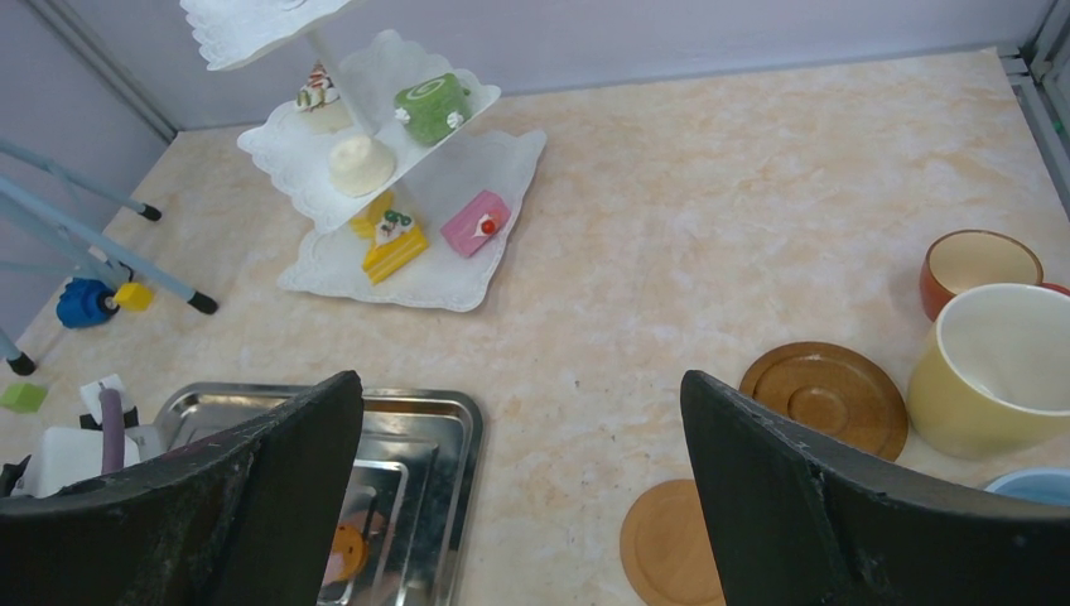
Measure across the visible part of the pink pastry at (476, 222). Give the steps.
Actual size ≈ 6.8 cm
Opposite edges: (451, 246), (501, 201)
Size in the image = sqrt((501 - 451)^2 + (246 - 201)^2) = 67 px
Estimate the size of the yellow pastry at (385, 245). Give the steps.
Actual size ≈ 6.3 cm
Opposite edges: (365, 260), (415, 224)
Size in the image = sqrt((415 - 365)^2 + (260 - 224)^2) = 62 px
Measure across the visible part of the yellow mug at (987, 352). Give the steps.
Actual size ≈ 10.5 cm
Opposite edges: (987, 285), (987, 456)
Size in the image = 456 - 285 = 171 px
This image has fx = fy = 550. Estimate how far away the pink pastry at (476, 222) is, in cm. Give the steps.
Distance = focal length * actual size / size in the image = 550 * 6.8 / 67 = 55.8 cm
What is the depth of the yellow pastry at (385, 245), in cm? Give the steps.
Distance = focal length * actual size / size in the image = 550 * 6.3 / 62 = 55.9 cm
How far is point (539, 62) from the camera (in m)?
0.691
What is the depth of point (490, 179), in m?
0.609
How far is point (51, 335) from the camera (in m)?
0.672
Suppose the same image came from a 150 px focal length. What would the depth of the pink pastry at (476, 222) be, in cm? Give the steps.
Distance = focal length * actual size / size in the image = 150 * 6.8 / 67 = 15.2 cm
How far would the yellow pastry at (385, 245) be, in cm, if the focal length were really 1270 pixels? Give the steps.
Distance = focal length * actual size / size in the image = 1270 * 6.3 / 62 = 129.0 cm
